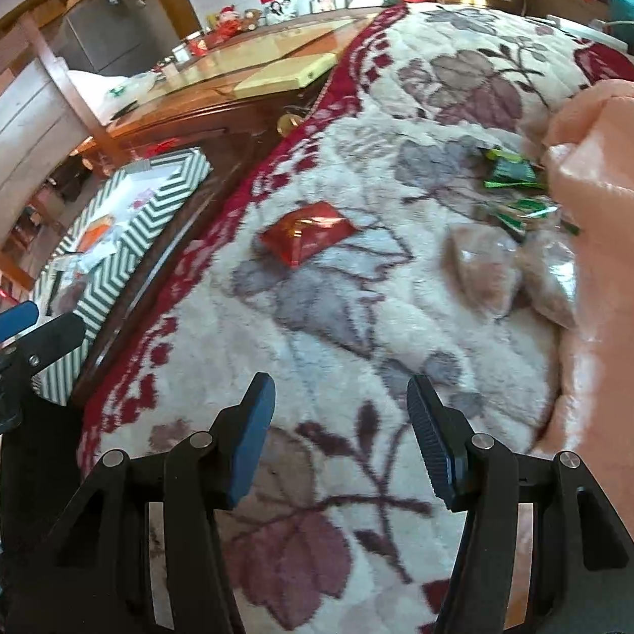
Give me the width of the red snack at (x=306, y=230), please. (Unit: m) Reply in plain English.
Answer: From the image, the width of the red snack at (x=306, y=230) is estimated at 0.036 m.
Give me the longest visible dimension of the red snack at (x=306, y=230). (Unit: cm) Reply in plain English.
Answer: End to end, the red snack at (x=306, y=230) spans about 6.0 cm.
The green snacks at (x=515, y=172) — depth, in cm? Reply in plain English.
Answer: From the lens, the green snacks at (x=515, y=172) is about 23.0 cm away.
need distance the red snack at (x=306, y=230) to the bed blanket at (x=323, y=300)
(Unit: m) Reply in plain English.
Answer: The bed blanket at (x=323, y=300) lies at a distance from the red snack at (x=306, y=230) of about 0.054 m.
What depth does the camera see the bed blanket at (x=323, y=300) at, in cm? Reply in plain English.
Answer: From the viewpoint of this photo, the bed blanket at (x=323, y=300) is 20.3 cm away.
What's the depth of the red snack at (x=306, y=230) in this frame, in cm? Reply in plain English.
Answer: The red snack at (x=306, y=230) appears at a camera distance of 21.7 cm.
